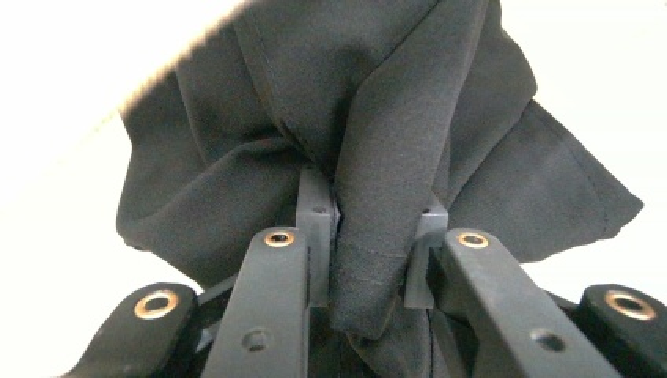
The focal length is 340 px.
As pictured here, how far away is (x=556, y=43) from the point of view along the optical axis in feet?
0.70

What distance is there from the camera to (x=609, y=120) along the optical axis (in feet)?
0.64

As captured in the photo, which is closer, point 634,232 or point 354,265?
point 354,265

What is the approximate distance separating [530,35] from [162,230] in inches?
9.17

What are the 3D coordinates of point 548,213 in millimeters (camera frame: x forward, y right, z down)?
(148, 94, 11)

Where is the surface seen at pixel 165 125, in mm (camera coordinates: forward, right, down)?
(146, -72, -27)

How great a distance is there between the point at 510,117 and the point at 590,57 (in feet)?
0.38

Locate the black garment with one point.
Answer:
(236, 134)

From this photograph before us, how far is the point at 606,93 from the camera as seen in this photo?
204 millimetres

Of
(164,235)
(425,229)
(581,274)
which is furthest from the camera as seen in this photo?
(581,274)

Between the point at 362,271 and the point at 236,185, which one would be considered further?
the point at 236,185

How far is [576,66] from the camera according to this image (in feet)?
0.68

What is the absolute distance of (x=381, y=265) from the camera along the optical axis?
0.08 metres

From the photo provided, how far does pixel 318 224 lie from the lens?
0.262 feet

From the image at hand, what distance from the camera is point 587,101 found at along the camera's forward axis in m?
0.20

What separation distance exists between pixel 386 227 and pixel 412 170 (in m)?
0.01

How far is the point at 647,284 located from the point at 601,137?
8.0cm

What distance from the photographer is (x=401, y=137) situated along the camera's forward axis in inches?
3.22
